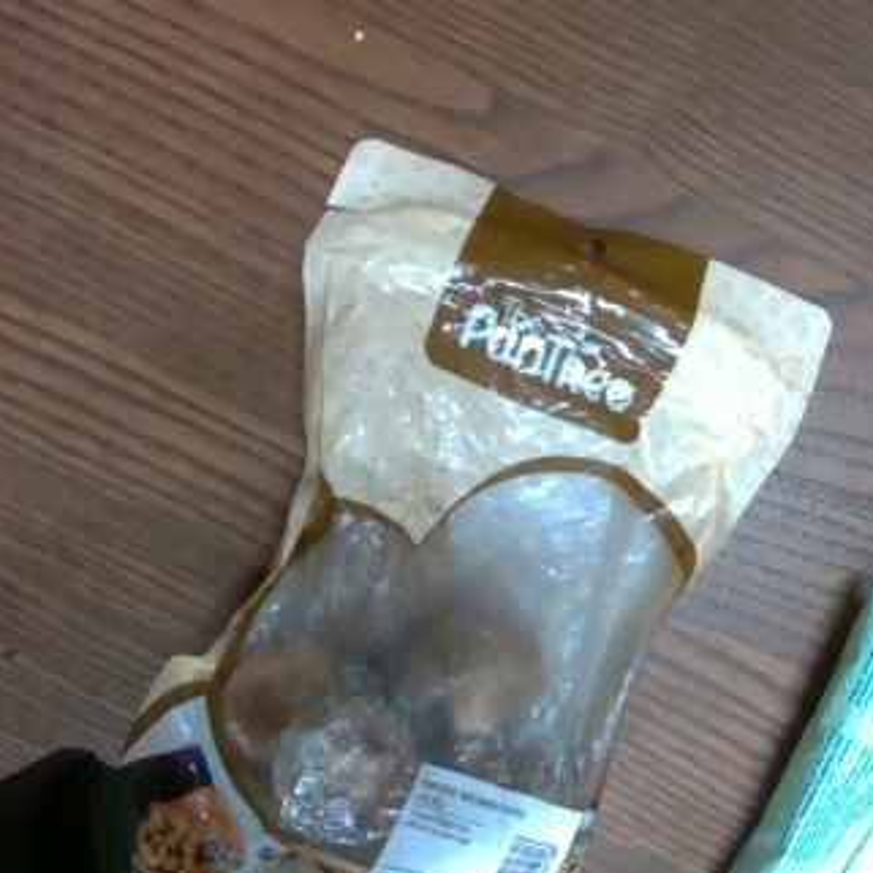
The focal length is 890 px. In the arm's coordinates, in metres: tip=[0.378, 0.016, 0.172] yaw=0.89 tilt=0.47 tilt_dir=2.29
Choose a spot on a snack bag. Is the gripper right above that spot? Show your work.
Snack bag: at (485, 545)
Where the gripper would land: (492, 619)
Error right in the image ≈ -0.002 m
Error up in the image ≈ 0.020 m
Image right, in the arm's axes = (cos(yaw), sin(yaw)) = (cos(0.89), sin(0.89)) = (0.629, 0.777)
Image up, in the arm's axes = (-sin(yaw), cos(yaw)) = (-0.777, 0.629)
Move = error right * image right + error up * image up = -0.002 * (0.629, 0.777) + 0.020 * (-0.777, 0.629) = (-0.017, 0.011) m
Goal = tip + move = (0.378, 0.016) + (-0.017, 0.011) = (0.361, 0.027) m
Distance to move = sqrt((-0.017)^2 + 0.011^2) = 0.02025 m
Lined up (within 0.02 m)? 0.02025 >= 0.02, so no
